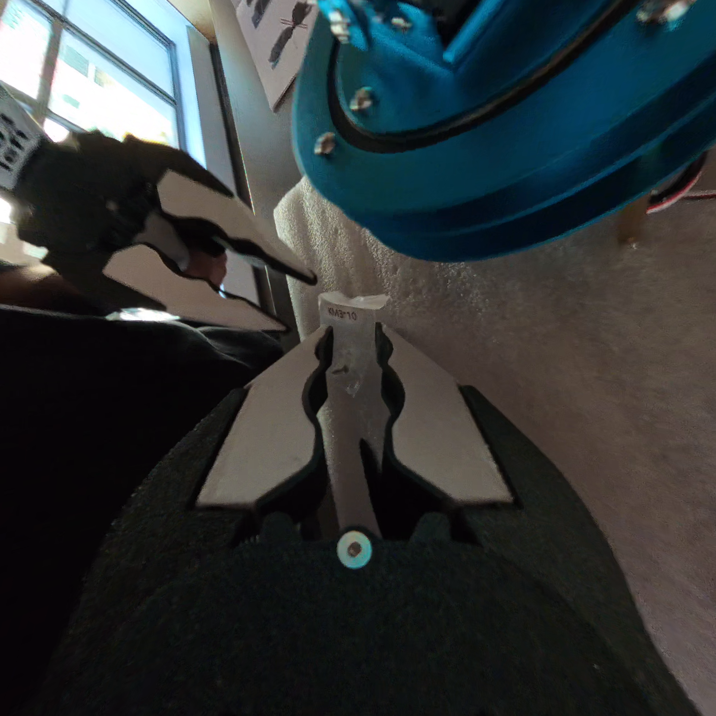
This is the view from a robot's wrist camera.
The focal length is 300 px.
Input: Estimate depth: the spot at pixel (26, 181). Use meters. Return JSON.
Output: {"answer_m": 0.161}
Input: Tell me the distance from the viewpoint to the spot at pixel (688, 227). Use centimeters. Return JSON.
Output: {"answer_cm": 9.0}
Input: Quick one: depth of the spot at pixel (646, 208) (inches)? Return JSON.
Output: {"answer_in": 3.3}
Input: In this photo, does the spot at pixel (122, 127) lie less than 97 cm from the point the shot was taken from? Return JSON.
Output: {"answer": false}
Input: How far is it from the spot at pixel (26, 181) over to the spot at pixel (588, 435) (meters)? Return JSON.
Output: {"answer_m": 0.287}
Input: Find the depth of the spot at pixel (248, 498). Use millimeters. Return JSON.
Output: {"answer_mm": 63}
